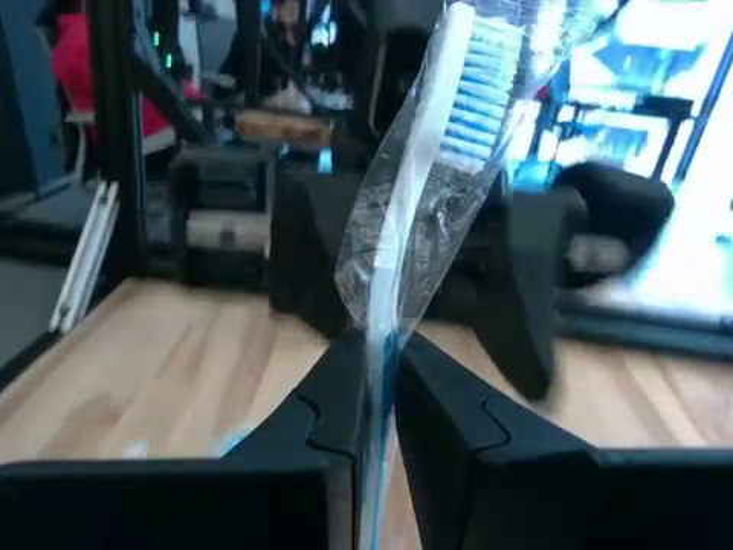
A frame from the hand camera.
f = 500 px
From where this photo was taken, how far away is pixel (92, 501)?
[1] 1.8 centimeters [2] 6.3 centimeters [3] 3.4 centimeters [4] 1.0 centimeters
[3]
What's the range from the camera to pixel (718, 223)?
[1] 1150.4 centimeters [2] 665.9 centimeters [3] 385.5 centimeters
[3]
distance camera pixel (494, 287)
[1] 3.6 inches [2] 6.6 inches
[2]
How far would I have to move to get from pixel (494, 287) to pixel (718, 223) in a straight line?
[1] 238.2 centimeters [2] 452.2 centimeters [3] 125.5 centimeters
[2]
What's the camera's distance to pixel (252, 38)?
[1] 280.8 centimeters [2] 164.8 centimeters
[2]
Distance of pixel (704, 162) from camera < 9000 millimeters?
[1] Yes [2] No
[1]
